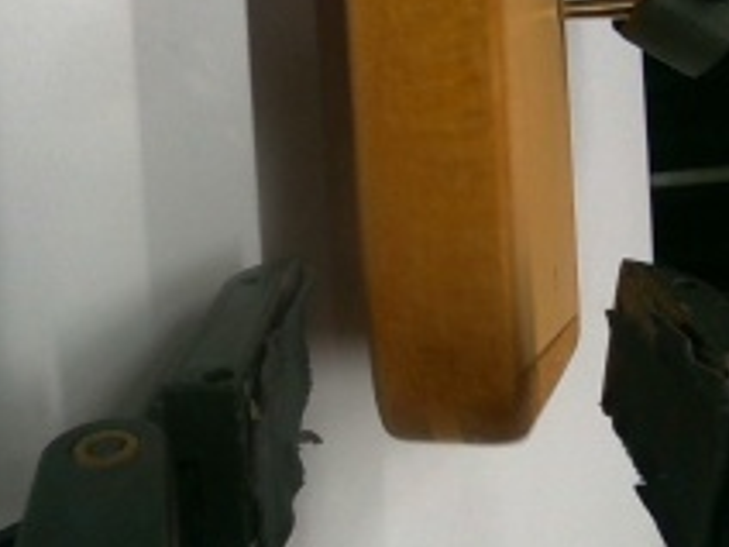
When you look at this photo, can you tell me which of the two, the short brass pin @ x=593, y=8 or the spot at pixel x=586, y=221, is positioned farther away from the camera that took it?
spot at pixel x=586, y=221

Looking at this photo, what's the depth of the spot at pixel x=404, y=524? I need it in centimetres.
15.9

Find the distance between the short brass pin @ x=593, y=8 and the spot at pixel x=383, y=101. I need it in centimetres.
12.2

Tell me the distance from the viewpoint to the spot at pixel x=166, y=445. I need it in centimetres.
6.1

